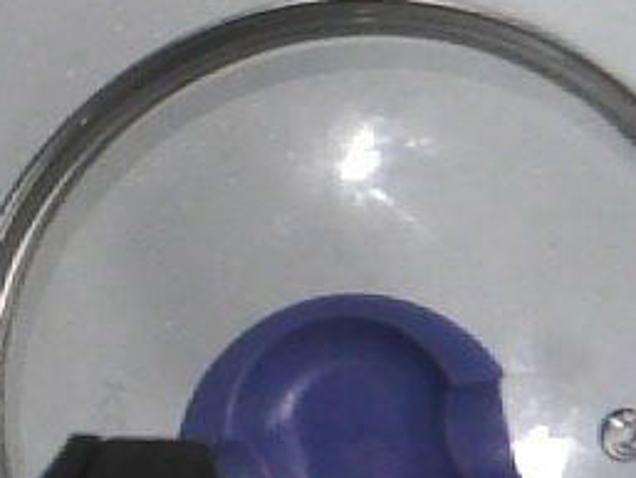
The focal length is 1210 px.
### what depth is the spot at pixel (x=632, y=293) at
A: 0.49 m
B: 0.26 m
B

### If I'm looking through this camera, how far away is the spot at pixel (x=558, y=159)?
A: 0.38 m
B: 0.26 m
B

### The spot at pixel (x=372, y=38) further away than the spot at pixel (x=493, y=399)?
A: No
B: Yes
B

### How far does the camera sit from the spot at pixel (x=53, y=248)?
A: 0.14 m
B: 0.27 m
B

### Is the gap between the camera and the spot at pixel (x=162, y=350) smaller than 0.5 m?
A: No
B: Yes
B

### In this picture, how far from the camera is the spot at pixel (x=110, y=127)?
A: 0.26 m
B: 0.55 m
A

